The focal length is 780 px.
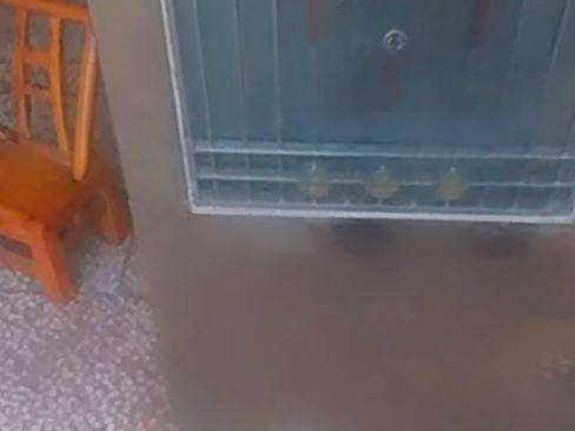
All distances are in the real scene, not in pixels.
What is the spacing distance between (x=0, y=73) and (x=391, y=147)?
5.760 ft

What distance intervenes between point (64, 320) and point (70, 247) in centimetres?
16.4

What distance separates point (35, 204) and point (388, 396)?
2.755ft

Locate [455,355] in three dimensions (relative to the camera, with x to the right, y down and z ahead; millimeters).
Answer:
(303, 254, 1422)

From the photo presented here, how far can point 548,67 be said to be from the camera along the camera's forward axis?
33.34 inches

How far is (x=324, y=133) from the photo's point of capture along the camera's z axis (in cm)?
92.3

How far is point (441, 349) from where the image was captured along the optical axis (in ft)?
4.660

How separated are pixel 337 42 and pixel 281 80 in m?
0.077

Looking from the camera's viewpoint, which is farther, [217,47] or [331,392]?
[331,392]

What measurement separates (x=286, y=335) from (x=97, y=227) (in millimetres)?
588

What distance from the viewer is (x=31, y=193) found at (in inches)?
66.65

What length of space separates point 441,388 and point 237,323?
39.5 centimetres

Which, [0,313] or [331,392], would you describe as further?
[0,313]

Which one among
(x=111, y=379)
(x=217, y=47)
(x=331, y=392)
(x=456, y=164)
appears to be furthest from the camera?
(x=111, y=379)

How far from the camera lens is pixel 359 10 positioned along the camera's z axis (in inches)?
31.71

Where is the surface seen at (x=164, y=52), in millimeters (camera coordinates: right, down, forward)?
(-133, -173, 848)

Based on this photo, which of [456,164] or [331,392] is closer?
[456,164]

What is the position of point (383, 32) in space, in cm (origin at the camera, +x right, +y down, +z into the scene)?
(9.7, -18.5, 82.0)

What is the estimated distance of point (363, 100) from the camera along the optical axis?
0.888m

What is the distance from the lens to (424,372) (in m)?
1.434

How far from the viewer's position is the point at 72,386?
5.175ft

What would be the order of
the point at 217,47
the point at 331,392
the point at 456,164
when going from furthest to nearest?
1. the point at 331,392
2. the point at 456,164
3. the point at 217,47

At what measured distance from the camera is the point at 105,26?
2.728 ft
